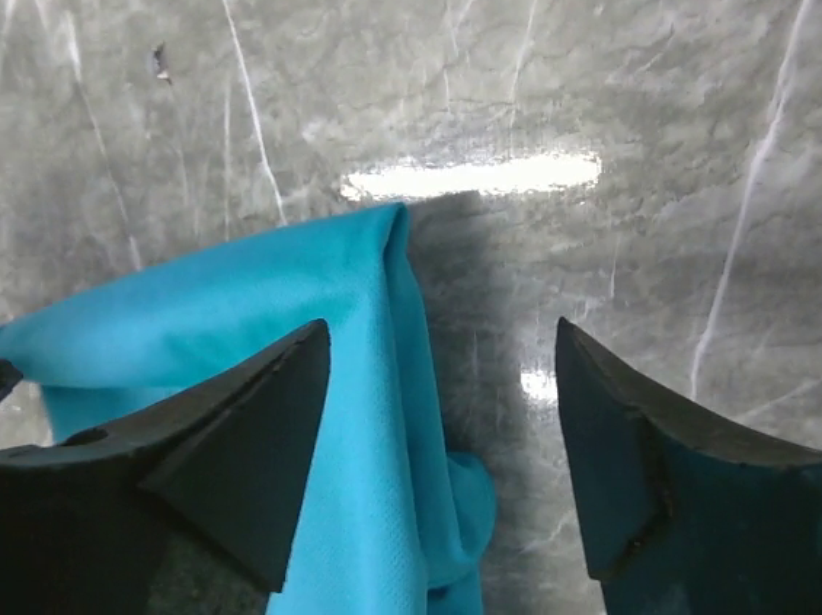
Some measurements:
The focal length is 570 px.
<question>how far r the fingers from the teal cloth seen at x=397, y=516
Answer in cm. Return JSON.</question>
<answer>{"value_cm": 6.0}</answer>
